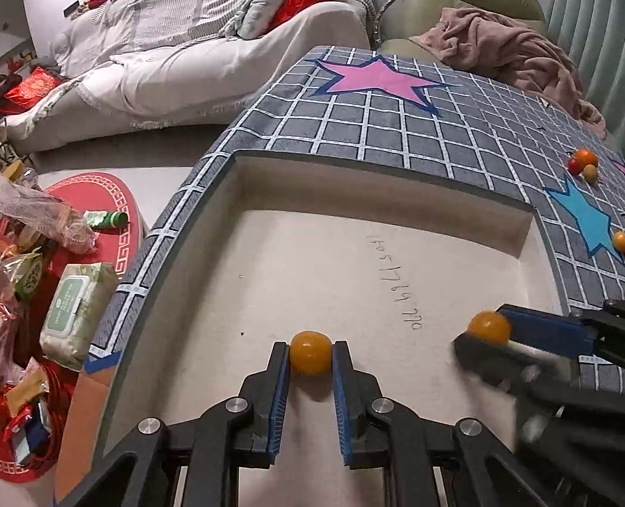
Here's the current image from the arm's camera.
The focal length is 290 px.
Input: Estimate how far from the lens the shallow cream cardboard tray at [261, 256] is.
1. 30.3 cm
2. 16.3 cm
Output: 2. 16.3 cm
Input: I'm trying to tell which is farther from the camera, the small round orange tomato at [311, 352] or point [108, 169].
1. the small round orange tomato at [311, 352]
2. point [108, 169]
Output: 2. point [108, 169]
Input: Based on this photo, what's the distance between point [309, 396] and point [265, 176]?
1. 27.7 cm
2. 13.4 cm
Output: 2. 13.4 cm
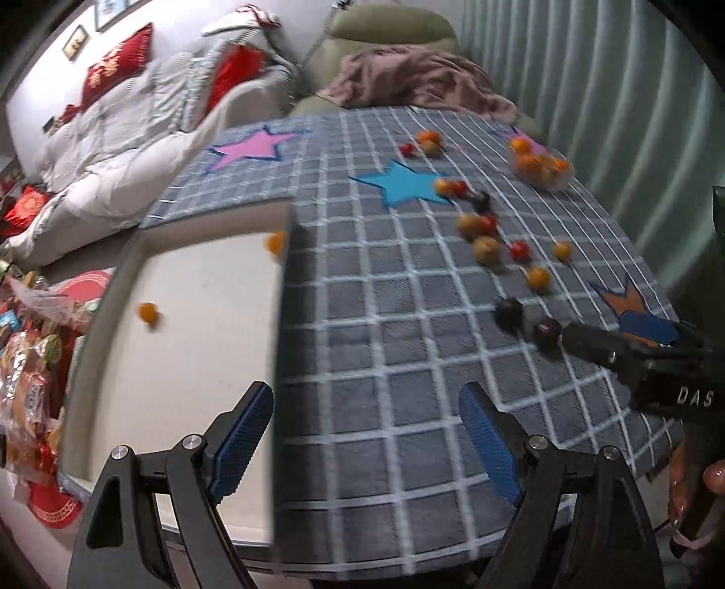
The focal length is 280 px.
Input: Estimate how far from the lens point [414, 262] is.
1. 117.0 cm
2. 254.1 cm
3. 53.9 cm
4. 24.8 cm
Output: 4. 24.8 cm
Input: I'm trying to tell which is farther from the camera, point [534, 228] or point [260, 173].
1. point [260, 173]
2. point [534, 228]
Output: 1. point [260, 173]
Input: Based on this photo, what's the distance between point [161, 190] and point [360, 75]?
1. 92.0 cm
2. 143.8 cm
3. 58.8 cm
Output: 1. 92.0 cm
